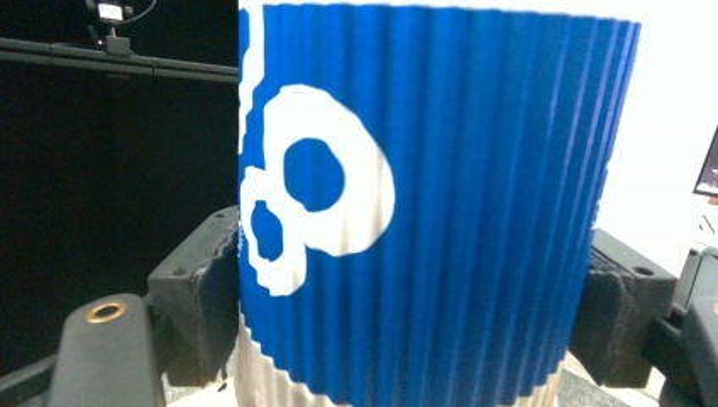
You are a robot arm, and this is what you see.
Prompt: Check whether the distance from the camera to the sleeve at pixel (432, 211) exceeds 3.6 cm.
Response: yes

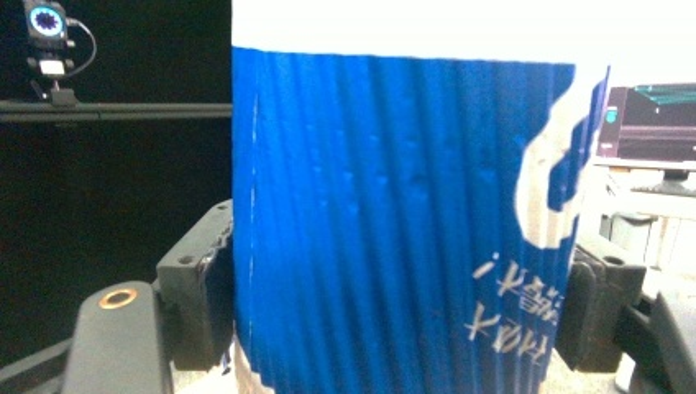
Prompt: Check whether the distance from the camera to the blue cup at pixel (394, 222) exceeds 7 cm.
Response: no

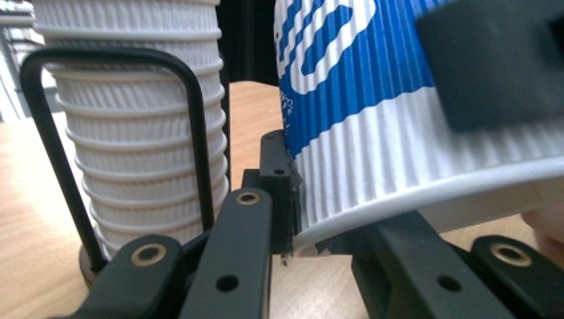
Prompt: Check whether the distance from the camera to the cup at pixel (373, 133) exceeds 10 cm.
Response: no

